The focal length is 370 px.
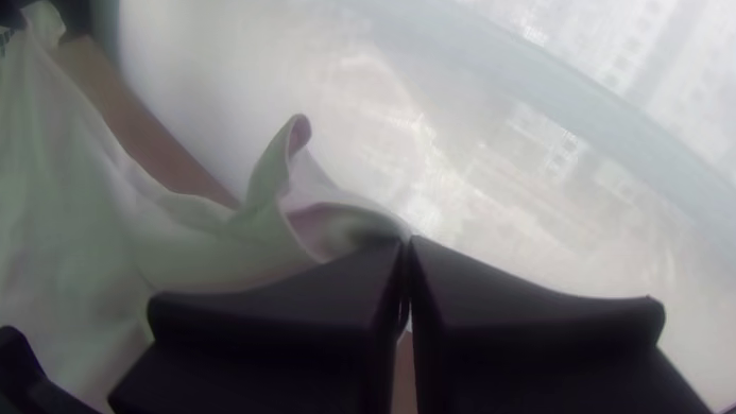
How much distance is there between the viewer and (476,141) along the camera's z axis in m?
0.440

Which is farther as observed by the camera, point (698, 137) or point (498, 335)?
point (698, 137)

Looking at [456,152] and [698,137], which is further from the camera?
[456,152]

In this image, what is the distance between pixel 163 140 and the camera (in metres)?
0.408

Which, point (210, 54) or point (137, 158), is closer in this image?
point (137, 158)

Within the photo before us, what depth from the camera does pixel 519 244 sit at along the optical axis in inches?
18.71

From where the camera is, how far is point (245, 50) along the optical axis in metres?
0.589

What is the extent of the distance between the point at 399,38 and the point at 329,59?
0.125 m

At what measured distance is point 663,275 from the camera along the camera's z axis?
37.3 cm

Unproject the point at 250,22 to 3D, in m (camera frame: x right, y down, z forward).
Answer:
(-0.213, -0.307, 0.550)

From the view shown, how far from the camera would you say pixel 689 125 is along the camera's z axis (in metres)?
0.279

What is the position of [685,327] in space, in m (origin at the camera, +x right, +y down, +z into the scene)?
(0.447, 0.204, 0.361)

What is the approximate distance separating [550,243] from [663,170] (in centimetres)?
18.1

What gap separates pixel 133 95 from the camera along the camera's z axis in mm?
443

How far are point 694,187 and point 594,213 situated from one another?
0.453ft

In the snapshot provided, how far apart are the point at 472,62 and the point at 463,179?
161mm

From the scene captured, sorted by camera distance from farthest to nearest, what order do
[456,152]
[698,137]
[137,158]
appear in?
[456,152] > [137,158] > [698,137]

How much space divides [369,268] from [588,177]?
1.313 feet

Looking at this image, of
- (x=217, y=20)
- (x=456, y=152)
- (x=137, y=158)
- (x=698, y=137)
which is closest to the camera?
(x=698, y=137)

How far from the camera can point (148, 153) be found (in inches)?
15.29

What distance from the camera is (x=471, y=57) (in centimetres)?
38.4

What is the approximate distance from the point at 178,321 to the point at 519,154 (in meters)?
0.432

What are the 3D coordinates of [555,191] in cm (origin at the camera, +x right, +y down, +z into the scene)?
(23.1, -1.3, 40.9)
